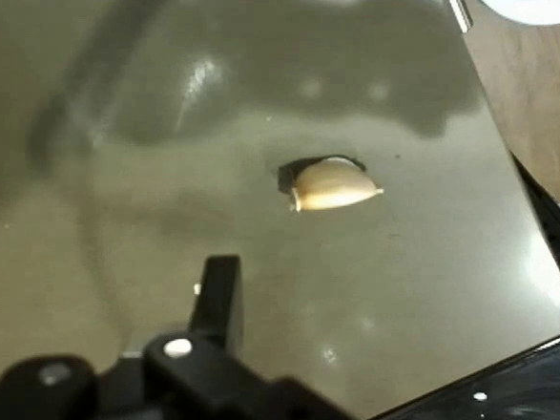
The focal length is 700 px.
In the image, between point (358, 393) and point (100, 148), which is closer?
point (100, 148)

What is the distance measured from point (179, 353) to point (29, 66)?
0.153m

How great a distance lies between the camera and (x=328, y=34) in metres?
0.231

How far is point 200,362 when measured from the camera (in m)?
0.112

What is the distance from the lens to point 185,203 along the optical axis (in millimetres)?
256

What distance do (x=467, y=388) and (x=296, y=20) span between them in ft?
0.552

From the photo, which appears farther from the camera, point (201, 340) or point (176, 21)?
point (176, 21)

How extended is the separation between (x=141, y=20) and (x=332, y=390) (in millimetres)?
168

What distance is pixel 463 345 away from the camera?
0.286 metres

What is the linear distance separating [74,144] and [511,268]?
6.67 inches

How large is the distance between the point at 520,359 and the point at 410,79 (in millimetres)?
129

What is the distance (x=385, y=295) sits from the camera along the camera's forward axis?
27.6cm

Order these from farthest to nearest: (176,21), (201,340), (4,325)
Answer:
(4,325), (176,21), (201,340)

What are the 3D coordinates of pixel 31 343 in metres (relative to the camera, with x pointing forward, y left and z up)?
(0.282, 0.099, -0.053)

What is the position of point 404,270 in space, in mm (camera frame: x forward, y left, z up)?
(271, -48, -24)

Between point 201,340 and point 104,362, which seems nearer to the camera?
point 201,340

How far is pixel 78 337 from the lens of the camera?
11.05 inches

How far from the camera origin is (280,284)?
0.896 feet

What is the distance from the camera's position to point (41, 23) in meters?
0.227

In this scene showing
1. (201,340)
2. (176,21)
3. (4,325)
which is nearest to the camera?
(201,340)

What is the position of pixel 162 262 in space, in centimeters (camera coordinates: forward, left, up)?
(26.7, 4.4, -2.0)

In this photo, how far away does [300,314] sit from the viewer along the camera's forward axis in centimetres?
27.9
